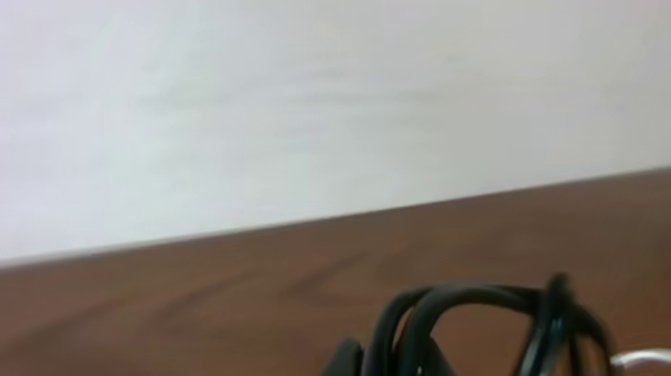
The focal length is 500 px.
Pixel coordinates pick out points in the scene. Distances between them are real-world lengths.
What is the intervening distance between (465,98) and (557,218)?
214 millimetres

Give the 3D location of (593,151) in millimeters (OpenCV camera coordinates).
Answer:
(365, -52, 664)

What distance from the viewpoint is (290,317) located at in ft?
1.378

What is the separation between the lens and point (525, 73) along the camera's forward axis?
54.4 cm

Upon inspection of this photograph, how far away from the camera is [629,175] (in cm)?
72.9

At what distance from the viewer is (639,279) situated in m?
0.521

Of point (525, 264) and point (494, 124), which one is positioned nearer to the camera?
point (525, 264)

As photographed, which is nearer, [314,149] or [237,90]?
[237,90]

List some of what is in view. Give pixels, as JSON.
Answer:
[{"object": "black cables", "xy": [385, 356]}]

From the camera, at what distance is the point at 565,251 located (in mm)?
550

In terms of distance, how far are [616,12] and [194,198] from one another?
0.513m

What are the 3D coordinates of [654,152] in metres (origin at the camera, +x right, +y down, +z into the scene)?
(0.499, -0.055, 0.724)

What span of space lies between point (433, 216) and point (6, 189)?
409 mm

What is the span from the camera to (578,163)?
0.666m

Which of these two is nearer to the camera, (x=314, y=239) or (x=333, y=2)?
(x=333, y=2)

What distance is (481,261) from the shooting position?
51.6 cm

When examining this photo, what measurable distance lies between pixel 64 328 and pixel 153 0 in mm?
251

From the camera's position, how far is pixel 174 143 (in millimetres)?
444
